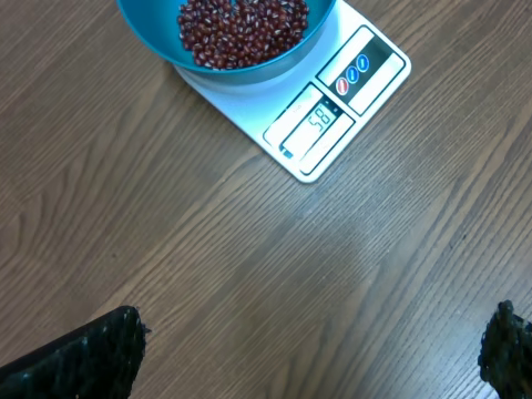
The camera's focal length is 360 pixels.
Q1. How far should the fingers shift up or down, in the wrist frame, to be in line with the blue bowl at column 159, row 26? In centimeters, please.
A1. up: 7.2 cm

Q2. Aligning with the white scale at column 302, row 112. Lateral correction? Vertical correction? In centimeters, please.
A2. left: 1.6 cm, up: 0.1 cm

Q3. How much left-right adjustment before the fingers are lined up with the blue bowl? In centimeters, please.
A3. left: 13.0 cm

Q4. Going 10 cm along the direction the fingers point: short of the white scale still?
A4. yes

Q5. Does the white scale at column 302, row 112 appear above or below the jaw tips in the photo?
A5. above

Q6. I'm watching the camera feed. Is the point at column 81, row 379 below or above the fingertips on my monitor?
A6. below

